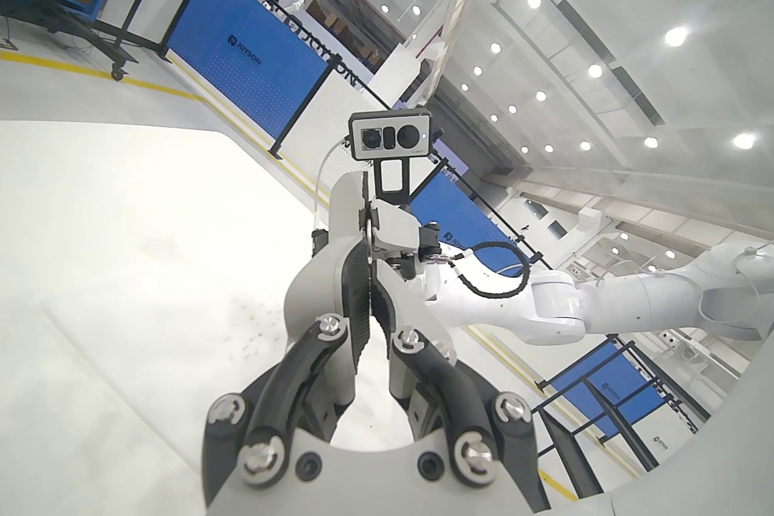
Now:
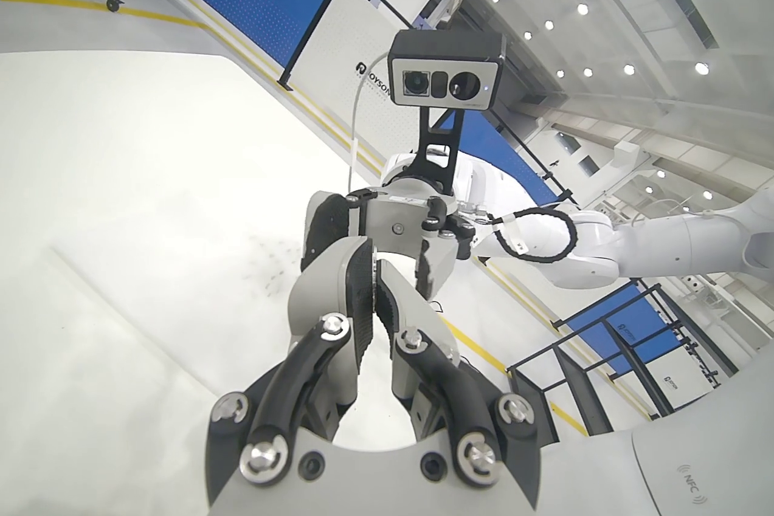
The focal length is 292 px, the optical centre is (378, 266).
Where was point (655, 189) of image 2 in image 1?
[621, 250]
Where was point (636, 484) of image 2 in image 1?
out of view
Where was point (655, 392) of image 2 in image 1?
[642, 453]
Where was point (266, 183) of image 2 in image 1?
[251, 247]
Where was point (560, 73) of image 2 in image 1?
[524, 149]
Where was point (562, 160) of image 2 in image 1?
[531, 224]
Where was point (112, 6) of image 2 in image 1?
[117, 75]
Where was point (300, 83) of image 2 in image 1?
[289, 153]
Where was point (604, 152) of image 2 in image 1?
[569, 217]
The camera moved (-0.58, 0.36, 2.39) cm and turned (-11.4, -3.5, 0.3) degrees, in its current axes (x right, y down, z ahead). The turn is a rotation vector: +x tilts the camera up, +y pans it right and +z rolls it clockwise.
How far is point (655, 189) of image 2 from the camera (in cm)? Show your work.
In image 1: (621, 250)
Lens distortion: too large to triangulate
Depth ≈ 488.7 cm
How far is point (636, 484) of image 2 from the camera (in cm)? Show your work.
In image 1: out of view, so can't triangulate
Depth ≈ 28.8 cm
